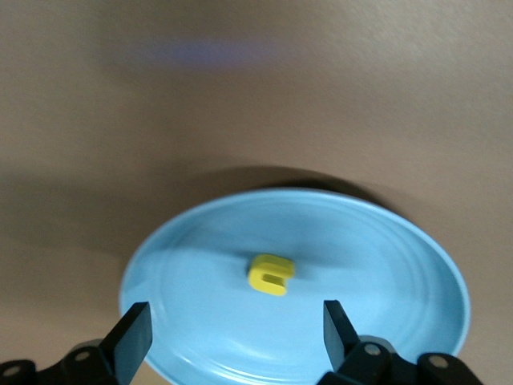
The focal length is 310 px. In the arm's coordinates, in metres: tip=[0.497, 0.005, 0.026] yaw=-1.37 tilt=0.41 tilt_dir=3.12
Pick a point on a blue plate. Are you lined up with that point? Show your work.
Blue plate: pixel (296, 281)
Where the gripper would land: (243, 275)
Gap right in the picture ≈ 0.032 m
Gap up in the picture ≈ -0.004 m
Picture right, in the arm's axes = (cos(yaw), sin(yaw)) = (cos(-1.37), sin(-1.37)) = (0.199, -0.980)
Picture up, in the arm's axes = (-sin(yaw), cos(yaw)) = (0.980, 0.199)
Move = gap right × picture right + gap up × picture up = 0.032 × (0.199, -0.980) + (-0.004) × (0.980, 0.199) = (0.002, -0.032) m
Goal = tip + move = (0.497, 0.005) + (0.002, -0.032) = (0.499, -0.027) m
Distance to move = √(0.002² + (-0.032)²) = 0.032 m
Lined up (within 0.02 m)? 0.032 ≥ 0.02, so no
